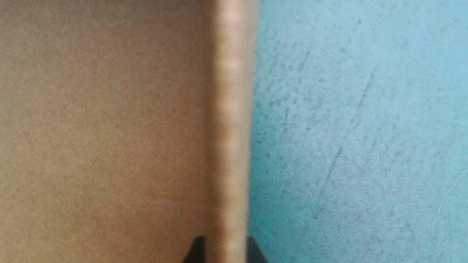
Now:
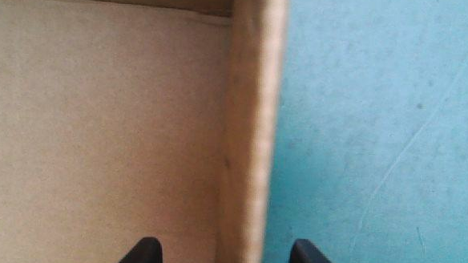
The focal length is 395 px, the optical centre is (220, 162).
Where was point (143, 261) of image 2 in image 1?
on the gripper
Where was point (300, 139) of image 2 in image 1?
[404, 150]
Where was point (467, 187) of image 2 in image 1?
out of view
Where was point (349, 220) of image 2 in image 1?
[433, 205]
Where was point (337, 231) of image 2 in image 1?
[424, 212]
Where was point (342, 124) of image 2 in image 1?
[432, 144]
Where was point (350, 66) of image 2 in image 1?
[438, 110]
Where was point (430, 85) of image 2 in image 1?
out of view
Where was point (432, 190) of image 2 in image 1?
out of view
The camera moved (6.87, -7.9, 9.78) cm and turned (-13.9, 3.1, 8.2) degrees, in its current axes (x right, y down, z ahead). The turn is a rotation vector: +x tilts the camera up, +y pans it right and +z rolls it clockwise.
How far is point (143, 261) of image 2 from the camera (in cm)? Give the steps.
In image 1: it moves with the camera, so can't triangulate
Depth by eye ≈ 10.1 cm
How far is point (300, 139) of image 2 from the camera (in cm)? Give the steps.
In image 1: (404, 150)
Lens distortion: small
With the camera's turn undone = (404, 150) rotated by (13.9, -3.1, -8.2) degrees = (376, 27)
Shift in y = 27 - 139 = -112 px
Pixels from centre = 27 - 162 = -135 px
Depth = (focal length × move down - pixels from centre × move ahead) / shift = (395 × (-7.9) - (-135) × 9.78) / (-112) = (-3120.5 - (-1320.3)) / (-112) = -1800.2 / (-112) = 16.1 cm
